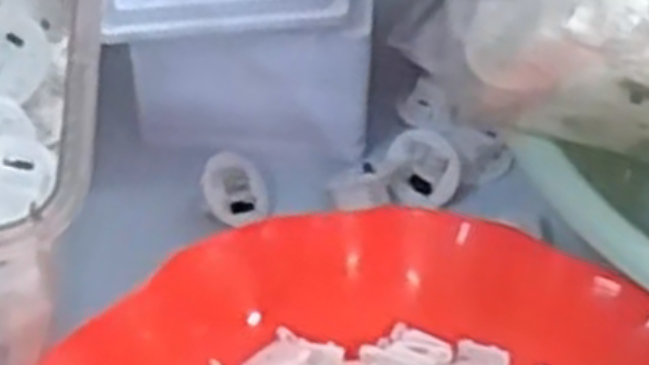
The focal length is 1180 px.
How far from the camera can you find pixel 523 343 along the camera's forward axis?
401mm

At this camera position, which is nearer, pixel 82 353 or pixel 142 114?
pixel 82 353

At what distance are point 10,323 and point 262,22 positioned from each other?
0.538 ft

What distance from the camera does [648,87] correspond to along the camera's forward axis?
1.088 ft

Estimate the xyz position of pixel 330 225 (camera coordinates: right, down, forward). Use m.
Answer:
(0.002, 0.015, 0.407)

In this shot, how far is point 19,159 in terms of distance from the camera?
1.207 feet

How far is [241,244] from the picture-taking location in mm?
397

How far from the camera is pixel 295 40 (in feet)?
1.534

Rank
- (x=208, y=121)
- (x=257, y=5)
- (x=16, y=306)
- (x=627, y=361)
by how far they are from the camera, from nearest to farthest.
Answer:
(x=16, y=306), (x=627, y=361), (x=257, y=5), (x=208, y=121)

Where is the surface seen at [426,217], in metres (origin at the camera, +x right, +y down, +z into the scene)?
(0.034, 0.012, 0.403)

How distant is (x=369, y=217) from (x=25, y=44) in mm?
130

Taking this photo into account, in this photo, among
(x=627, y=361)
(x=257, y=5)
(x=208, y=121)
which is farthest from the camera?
(x=208, y=121)

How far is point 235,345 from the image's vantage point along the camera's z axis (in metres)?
0.406

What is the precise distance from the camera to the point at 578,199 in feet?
1.260

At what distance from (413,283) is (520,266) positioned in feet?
0.118

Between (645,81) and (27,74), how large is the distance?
196 millimetres

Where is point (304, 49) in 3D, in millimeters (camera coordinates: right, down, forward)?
(-8, -53, 470)

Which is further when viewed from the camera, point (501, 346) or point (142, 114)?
point (142, 114)

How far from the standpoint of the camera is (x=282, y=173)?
506mm

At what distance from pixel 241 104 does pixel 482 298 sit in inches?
5.71

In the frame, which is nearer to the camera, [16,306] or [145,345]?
[16,306]

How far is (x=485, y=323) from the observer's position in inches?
15.91

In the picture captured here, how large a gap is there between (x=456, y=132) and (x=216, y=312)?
0.157 m
